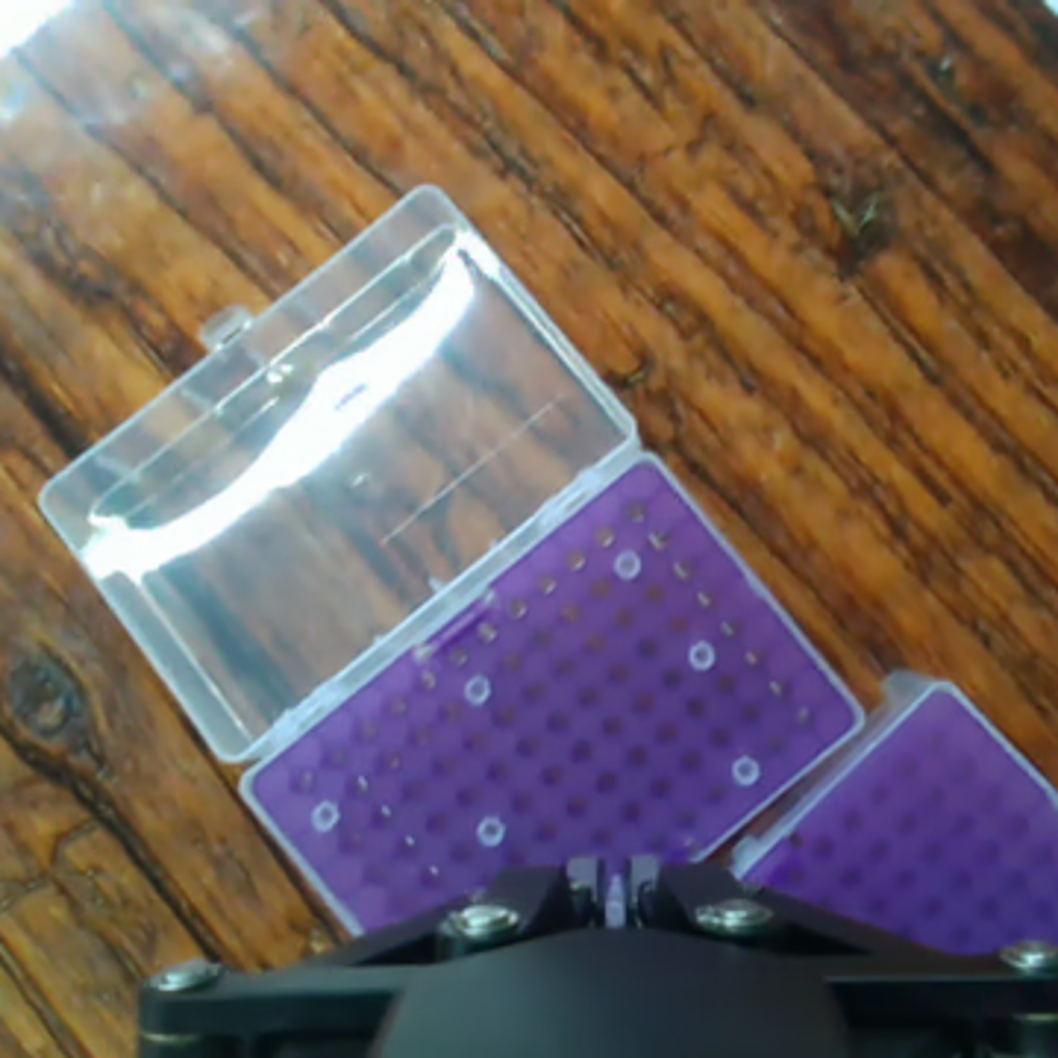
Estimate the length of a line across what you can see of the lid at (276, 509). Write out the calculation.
Actual size ≈ 13.2 cm
Edges: (127, 623), (539, 309)
Size in the image = √((539 - 127)² + (623 - 309)²) = 518 px
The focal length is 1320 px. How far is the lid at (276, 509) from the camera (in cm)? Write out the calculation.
Distance = focal length · actual size / size in the image = 1320 · 13.2 / 518 = 33.6 cm
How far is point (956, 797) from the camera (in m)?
0.306
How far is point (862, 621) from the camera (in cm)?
35.3
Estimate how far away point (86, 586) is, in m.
0.351
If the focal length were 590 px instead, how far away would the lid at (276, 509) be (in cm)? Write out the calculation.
Distance = focal length · actual size / size in the image = 590 · 13.2 / 518 = 15.0 cm
